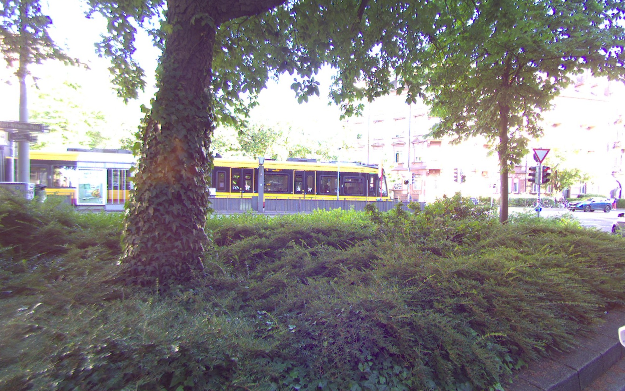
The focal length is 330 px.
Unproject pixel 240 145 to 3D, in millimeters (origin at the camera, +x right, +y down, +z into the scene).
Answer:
(-8627, -5773, 39653)

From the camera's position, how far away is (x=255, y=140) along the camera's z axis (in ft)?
124

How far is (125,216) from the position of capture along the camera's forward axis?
10.6 ft

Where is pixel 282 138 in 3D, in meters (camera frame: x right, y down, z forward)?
(-3.39, -6.24, 37.45)

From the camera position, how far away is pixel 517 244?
5.41 meters

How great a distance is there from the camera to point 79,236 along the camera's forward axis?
4.51m

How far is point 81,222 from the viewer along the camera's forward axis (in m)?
5.51

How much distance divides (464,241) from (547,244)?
122 cm

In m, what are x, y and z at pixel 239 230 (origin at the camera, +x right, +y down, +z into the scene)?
(-1.29, 0.59, 5.78)

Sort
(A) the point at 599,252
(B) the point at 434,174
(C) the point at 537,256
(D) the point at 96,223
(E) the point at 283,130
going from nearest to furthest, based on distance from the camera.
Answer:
(C) the point at 537,256 < (A) the point at 599,252 < (D) the point at 96,223 < (E) the point at 283,130 < (B) the point at 434,174

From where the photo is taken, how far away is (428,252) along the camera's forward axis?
4.82 m

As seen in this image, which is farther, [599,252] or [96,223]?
[96,223]

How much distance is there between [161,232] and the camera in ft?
10.8

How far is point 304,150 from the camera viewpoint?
131ft

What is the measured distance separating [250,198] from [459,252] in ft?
52.1

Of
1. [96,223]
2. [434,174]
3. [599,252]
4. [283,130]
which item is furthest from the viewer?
[434,174]

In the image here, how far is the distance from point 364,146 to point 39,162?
4033 centimetres

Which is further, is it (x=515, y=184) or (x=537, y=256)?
(x=515, y=184)

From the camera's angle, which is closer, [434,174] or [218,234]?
[218,234]

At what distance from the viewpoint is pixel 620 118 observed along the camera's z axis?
49372mm

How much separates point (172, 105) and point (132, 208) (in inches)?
41.6

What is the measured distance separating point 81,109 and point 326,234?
129 ft

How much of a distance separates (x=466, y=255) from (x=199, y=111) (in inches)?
160
